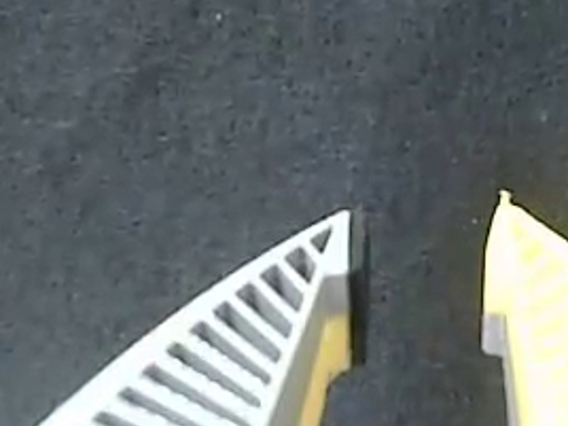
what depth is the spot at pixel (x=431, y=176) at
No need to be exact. Close to 14 centimeters.
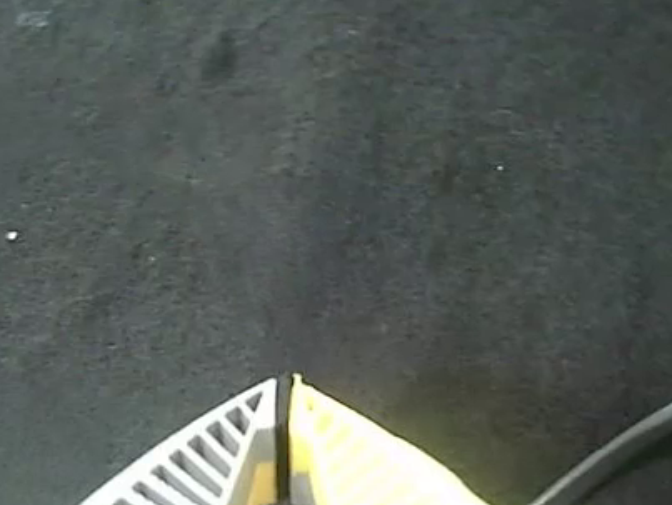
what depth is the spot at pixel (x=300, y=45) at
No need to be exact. Close to 17 centimeters.
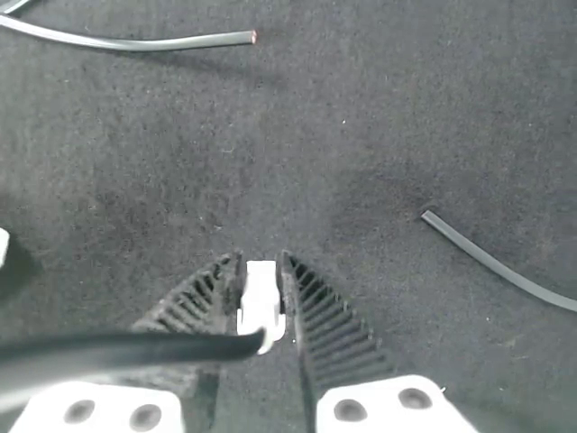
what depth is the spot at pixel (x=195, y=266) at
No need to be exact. Close to 19 centimeters.
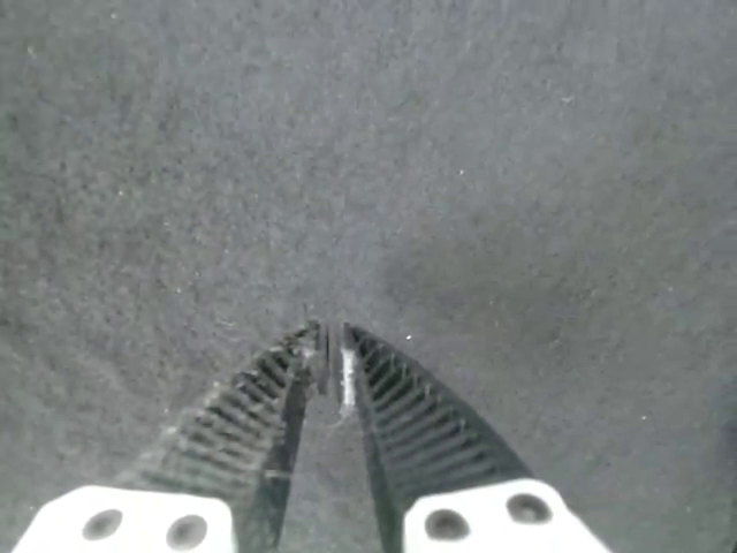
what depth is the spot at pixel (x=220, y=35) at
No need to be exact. Close to 12 centimeters.
